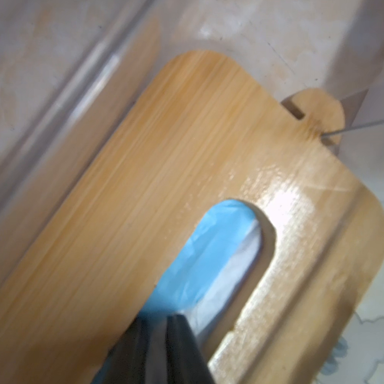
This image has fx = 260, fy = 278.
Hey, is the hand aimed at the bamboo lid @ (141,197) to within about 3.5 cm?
No.
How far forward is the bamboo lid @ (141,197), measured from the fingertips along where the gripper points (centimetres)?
About 1.2 cm.
